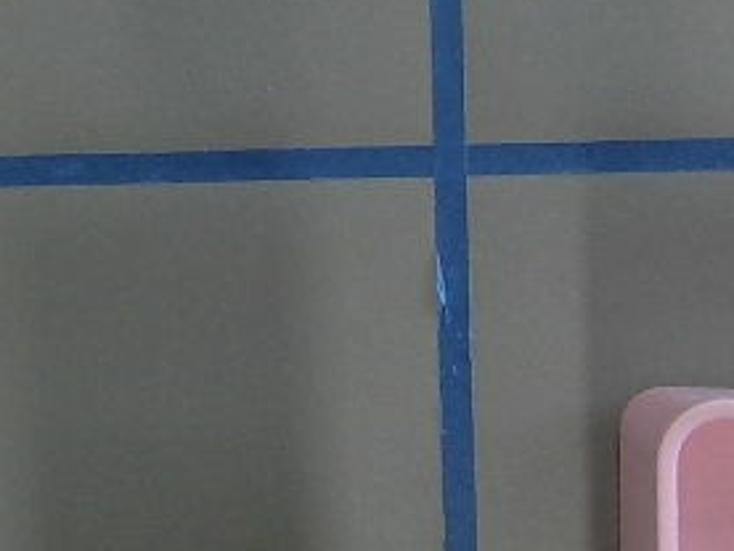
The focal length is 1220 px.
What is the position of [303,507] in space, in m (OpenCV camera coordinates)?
(-0.020, 0.071, 0.390)

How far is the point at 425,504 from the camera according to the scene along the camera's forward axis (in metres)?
0.388

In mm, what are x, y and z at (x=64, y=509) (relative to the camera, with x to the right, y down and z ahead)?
(-95, 73, 392)

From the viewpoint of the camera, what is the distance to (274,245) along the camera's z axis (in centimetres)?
38.7

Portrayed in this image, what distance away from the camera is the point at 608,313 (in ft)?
1.262

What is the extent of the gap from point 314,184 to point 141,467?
4.10 inches

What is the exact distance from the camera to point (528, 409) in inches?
15.21

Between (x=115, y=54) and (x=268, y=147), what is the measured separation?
0.192 feet

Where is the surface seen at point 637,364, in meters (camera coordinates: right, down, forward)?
(0.082, 0.026, 0.385)

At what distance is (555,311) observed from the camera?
1.263ft

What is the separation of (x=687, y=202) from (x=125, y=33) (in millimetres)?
184

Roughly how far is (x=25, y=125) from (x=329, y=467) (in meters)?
0.145

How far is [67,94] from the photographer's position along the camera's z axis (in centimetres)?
38.7

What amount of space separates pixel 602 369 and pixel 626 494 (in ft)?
0.130

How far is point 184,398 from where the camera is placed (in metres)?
0.390

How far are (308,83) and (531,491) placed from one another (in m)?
0.143

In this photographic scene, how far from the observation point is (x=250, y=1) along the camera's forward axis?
38.4 cm

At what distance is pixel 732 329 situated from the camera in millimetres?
383
